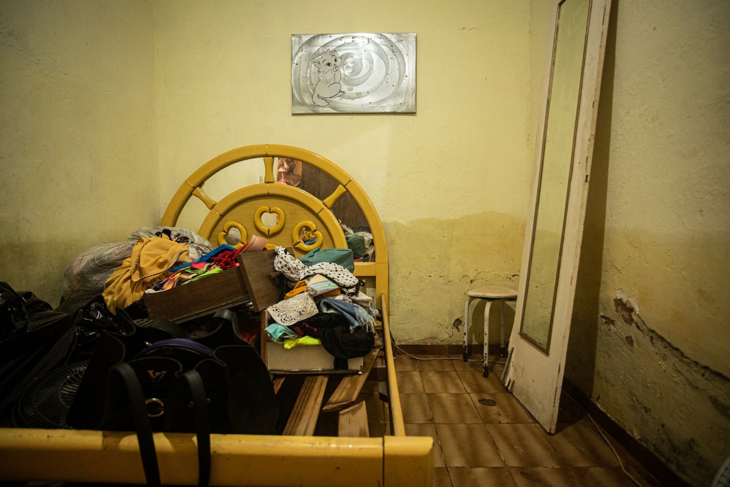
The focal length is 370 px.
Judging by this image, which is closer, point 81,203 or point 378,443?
point 378,443

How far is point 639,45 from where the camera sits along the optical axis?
1.66 m

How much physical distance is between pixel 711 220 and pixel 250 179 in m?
2.54

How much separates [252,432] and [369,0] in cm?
286

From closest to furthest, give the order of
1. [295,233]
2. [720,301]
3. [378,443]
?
1. [378,443]
2. [720,301]
3. [295,233]

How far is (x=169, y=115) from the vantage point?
109 inches

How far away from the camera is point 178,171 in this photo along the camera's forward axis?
281 centimetres

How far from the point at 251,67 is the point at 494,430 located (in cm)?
283

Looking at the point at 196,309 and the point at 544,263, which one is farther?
the point at 544,263

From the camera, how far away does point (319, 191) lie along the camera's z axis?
2.62 meters

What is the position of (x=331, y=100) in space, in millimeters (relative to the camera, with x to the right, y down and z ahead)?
(-251, -1054, 2715)

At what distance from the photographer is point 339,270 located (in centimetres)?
186

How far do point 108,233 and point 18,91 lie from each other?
0.85 m

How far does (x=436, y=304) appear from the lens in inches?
111

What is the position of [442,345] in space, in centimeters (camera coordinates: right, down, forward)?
(60, 79, 283)

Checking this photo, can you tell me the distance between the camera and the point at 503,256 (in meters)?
2.79

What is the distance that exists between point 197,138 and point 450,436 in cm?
261

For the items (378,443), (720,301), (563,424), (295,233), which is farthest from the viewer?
(295,233)

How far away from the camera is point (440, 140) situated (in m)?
2.75

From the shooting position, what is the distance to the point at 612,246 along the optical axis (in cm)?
180

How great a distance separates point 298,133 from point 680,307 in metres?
2.42

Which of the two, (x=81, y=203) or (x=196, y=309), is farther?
(x=81, y=203)

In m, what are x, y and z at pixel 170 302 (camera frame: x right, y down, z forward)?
(-0.78, 0.24, 1.48)
